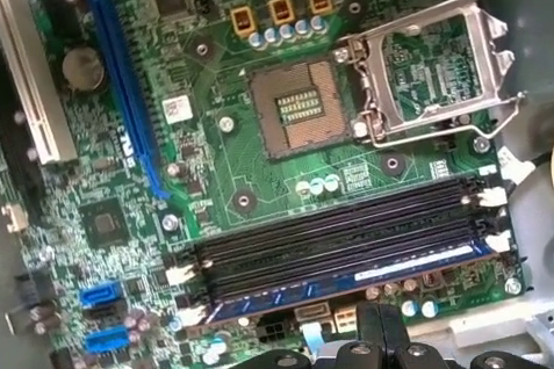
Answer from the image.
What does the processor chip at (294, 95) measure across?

~39 millimetres

